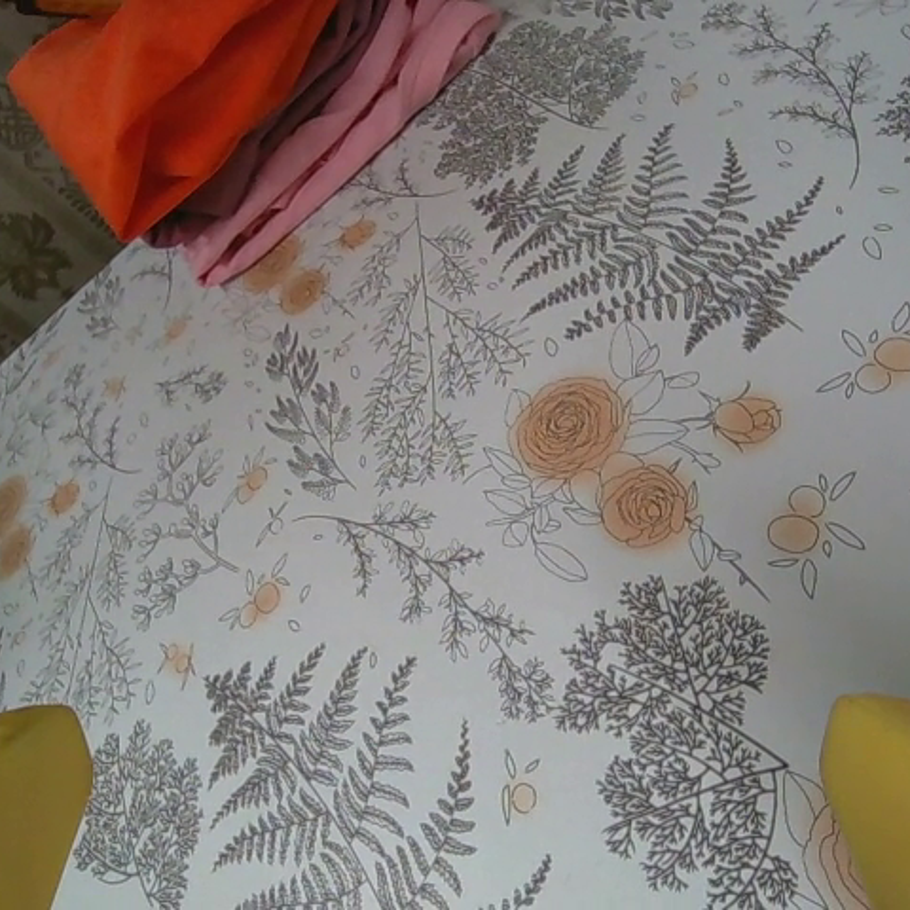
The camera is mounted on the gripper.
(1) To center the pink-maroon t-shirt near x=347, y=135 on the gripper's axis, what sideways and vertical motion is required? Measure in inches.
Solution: left 2.0 inches; up 2.3 inches
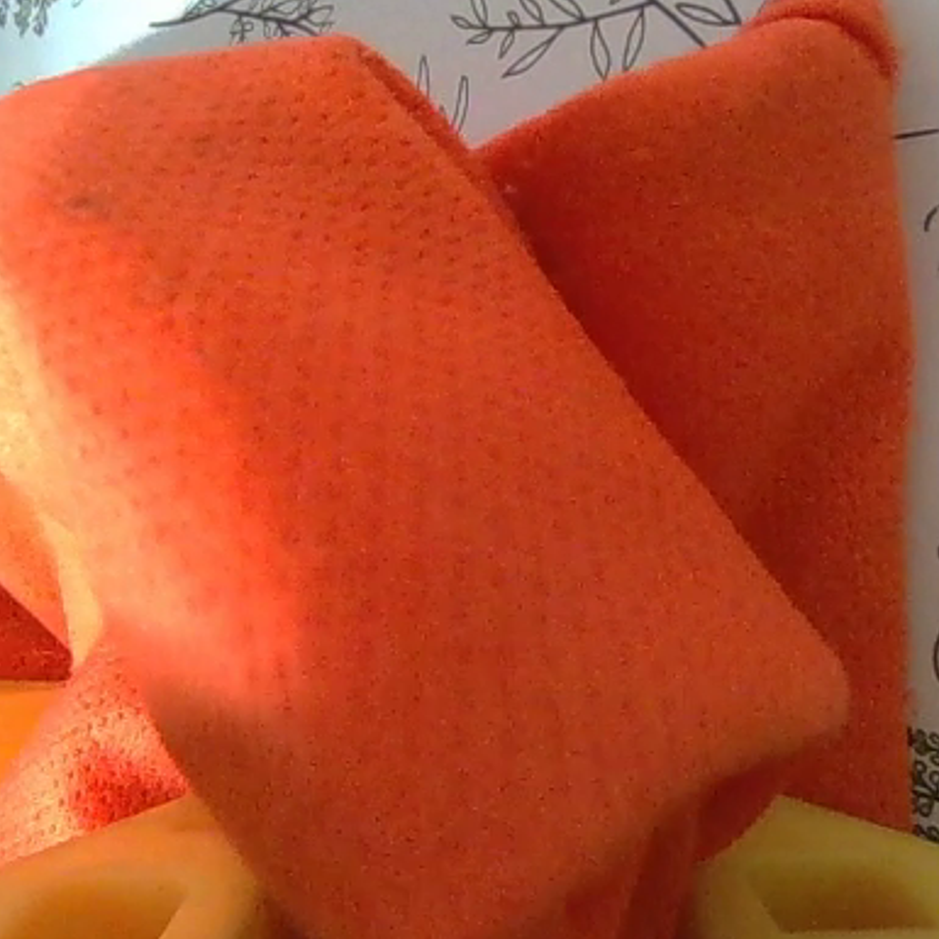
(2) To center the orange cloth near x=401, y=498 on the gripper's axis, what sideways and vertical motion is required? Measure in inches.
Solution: left 0.2 inches; up 1.6 inches
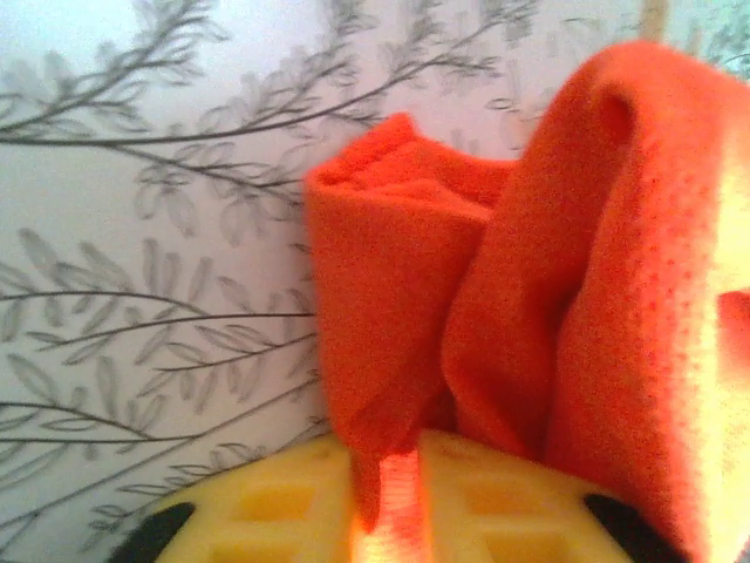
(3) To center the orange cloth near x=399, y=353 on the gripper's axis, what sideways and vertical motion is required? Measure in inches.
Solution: right 0.1 inches; up 1.0 inches
